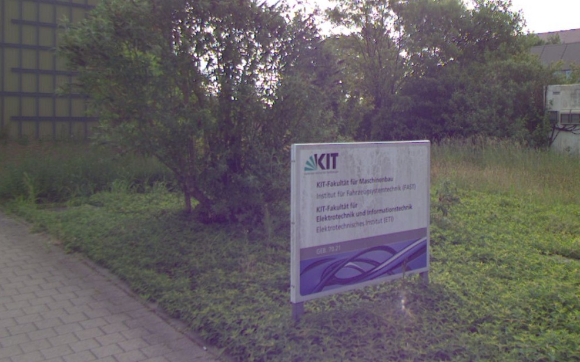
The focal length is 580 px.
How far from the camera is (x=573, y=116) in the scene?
54.7ft

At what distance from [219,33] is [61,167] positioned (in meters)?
3.81

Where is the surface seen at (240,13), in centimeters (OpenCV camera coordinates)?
(-53, -175, 626)

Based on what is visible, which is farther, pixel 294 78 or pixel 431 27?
pixel 431 27

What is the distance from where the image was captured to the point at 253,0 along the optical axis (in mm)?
6347

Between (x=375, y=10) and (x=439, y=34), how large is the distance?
8.09 feet

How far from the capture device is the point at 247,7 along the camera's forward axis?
6.31 meters

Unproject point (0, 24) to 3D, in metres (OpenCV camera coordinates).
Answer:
(-7.14, -3.76, 14.70)

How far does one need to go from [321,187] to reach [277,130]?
3.24 m

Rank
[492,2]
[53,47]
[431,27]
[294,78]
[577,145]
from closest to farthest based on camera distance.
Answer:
[53,47] < [294,78] < [577,145] < [431,27] < [492,2]

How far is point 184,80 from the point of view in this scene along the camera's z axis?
6.94 meters

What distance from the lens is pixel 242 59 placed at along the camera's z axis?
697 cm

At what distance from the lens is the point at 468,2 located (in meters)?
20.6

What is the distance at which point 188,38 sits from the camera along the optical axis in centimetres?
694

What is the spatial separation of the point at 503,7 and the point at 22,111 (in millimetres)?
18376

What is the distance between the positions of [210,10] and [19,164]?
4.28 m

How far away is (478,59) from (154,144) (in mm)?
17378

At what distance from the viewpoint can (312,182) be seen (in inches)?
150

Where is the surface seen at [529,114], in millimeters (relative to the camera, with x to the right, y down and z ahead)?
(7729, -2041, 18231)

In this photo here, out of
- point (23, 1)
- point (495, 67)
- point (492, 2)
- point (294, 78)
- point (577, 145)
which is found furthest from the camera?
point (492, 2)

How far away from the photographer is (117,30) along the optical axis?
5901mm

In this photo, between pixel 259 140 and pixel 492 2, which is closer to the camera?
pixel 259 140

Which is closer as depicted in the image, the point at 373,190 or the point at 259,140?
the point at 373,190
